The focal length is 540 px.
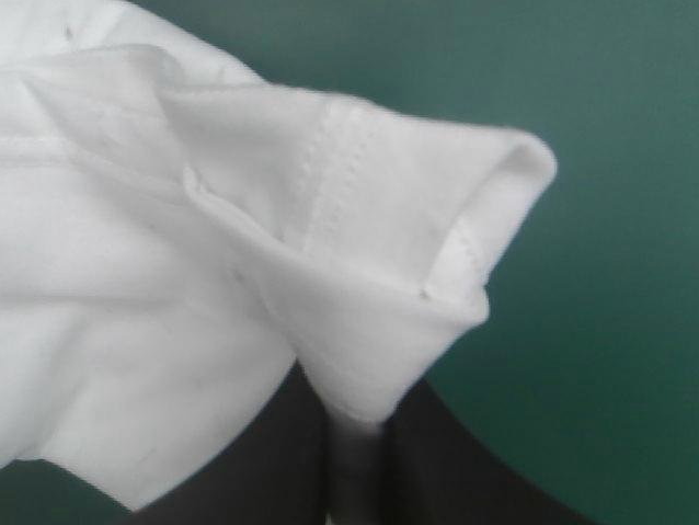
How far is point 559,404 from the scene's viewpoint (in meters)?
0.191

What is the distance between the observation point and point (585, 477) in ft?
0.652

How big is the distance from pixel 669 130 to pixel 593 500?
0.131 meters

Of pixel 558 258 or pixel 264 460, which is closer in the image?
pixel 264 460

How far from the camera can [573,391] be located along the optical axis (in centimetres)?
18.9

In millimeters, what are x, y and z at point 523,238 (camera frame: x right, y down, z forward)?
(56, -8, 175)

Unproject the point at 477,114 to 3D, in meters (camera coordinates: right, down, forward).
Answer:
(0.039, -0.046, 0.165)

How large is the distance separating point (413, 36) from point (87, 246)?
10.9cm

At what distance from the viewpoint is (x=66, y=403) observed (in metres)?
0.150

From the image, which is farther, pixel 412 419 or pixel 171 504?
pixel 412 419

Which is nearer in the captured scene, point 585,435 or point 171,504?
point 171,504

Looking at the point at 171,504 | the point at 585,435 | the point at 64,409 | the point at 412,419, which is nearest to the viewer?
the point at 171,504

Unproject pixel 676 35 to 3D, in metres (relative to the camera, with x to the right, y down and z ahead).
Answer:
(0.097, -0.067, 0.158)

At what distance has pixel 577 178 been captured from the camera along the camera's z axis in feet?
0.559

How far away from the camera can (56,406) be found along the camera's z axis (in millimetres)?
150

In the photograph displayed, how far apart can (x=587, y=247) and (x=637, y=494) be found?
9.5 centimetres

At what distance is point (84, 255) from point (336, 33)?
3.72 inches

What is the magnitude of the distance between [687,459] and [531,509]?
170mm

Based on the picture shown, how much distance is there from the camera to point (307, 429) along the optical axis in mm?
83

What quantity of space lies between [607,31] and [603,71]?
0.011 meters

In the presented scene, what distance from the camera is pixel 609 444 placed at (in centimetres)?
19.5

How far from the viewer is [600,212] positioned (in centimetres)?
17.3

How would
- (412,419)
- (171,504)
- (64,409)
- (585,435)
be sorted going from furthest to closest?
(585,435) → (64,409) → (412,419) → (171,504)
